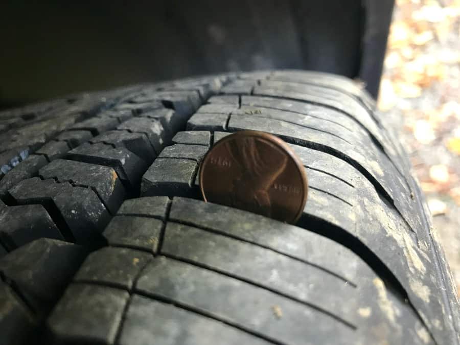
Kindly provide the distance between the tread block located at [313, 175] and the copper penny located at [255, 175]. Measure in cm. A rough figure will do.
About 2 cm.

Determine whether the tread block located at [313, 175] is positioned at a distance of less than 18 cm from the camera.
Yes.

Depth to the copper penny, please. Measure in cm. A rough figure will do.
About 11 cm.

How far back from the lens is the spot at [275, 199]? Measure in cm. A rough figure will do.
About 11 cm.

Range to the spot at [257, 199]? Measure in cm. A rough figure will do.
About 11 cm.

